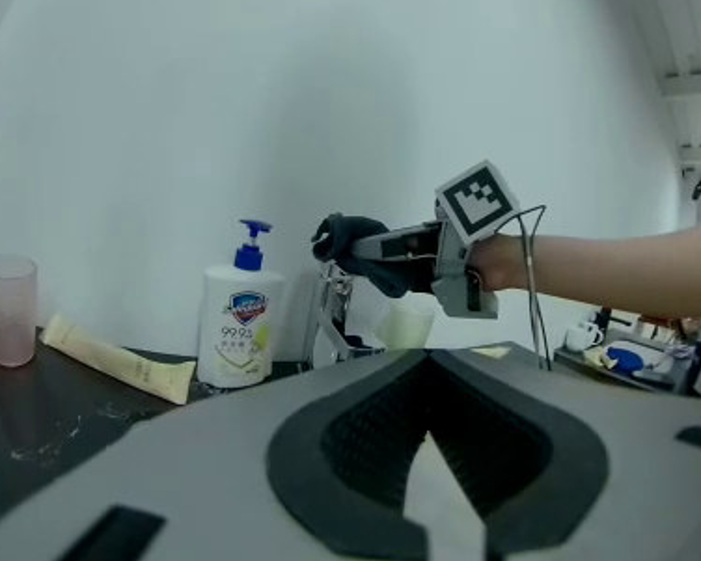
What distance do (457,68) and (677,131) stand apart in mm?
3964

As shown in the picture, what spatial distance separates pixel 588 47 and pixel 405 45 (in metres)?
0.957

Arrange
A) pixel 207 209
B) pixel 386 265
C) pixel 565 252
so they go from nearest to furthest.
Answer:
1. pixel 565 252
2. pixel 386 265
3. pixel 207 209

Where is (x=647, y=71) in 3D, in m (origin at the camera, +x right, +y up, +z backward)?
(2.170, 1.461, -0.941)

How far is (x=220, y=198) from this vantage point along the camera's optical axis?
14.30 inches

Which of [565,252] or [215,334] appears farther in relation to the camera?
[215,334]

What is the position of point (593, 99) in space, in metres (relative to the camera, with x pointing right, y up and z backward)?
(0.897, 0.649, -0.646)

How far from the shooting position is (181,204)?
34.8cm

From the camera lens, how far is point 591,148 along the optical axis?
27.35 inches

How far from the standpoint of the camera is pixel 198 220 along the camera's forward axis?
0.362m

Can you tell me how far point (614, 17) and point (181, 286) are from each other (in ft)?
6.948

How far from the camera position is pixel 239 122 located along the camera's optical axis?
1.114ft

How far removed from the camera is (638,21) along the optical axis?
2.642 feet

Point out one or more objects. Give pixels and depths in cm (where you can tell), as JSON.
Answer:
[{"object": "cloth", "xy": [349, 237], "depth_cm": 32.3}, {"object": "faucet", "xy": [332, 323]}]

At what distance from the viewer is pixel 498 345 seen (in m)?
0.642

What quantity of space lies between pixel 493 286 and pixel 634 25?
2.544 m

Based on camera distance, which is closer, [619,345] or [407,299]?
[407,299]

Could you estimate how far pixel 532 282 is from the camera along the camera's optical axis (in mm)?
252
